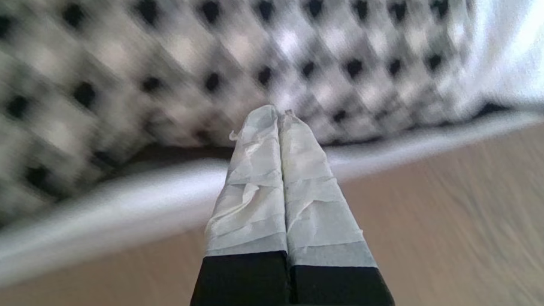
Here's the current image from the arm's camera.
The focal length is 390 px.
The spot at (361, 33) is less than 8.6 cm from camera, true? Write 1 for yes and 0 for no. 0
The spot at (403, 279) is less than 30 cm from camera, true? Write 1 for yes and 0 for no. 0
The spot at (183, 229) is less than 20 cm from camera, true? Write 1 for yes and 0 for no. 0
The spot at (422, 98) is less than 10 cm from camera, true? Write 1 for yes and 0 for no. 0
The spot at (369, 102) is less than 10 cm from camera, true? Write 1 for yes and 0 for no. 0
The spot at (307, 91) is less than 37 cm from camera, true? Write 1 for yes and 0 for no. 1
